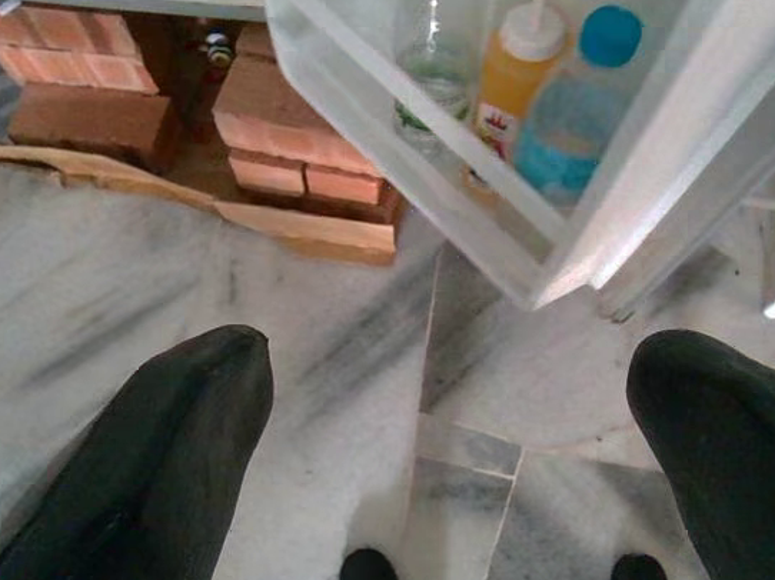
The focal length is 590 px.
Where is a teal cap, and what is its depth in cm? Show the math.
Position in the image: (611, 32)
Edges: (584, 28), (637, 45)
Size in pixels = √((637 − 584)² + (45 − 28)²) = 56 px
True size ≈ 3.0 cm
Distance = focal length × true size ÷ size in pixels = 590 × 3.0 ÷ 56 = 31.6 cm
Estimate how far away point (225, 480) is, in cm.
8.5
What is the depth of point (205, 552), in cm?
7.8
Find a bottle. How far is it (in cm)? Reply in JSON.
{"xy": [582, 102], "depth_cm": 34.0}
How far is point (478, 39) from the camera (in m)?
0.383
